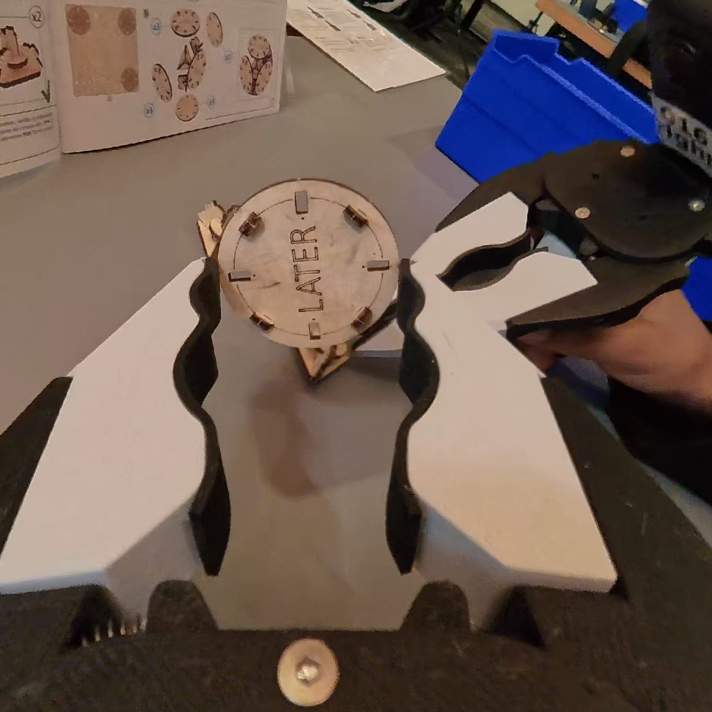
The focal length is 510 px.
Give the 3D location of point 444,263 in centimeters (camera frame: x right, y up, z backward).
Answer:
(3.8, 4.3, -23.0)

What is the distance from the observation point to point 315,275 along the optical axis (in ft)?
0.488

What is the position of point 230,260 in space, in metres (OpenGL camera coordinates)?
(-0.037, 0.028, -0.145)

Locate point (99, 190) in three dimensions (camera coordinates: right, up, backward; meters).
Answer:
(-0.124, 0.080, -0.230)

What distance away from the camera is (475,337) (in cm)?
10.7

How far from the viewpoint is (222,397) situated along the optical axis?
0.652 feet

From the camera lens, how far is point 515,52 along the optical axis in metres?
0.476

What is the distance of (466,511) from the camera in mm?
73

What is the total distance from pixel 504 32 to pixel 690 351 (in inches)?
12.17

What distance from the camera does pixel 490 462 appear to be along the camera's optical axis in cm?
8.0

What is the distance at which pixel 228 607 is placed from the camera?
157 mm

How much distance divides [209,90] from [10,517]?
0.296 metres

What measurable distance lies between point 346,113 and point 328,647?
44.3 centimetres

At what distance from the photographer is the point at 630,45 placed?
134.3cm

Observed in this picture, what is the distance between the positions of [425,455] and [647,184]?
0.206 metres

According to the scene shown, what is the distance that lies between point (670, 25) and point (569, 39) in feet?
5.998

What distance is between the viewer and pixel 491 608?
0.070 meters
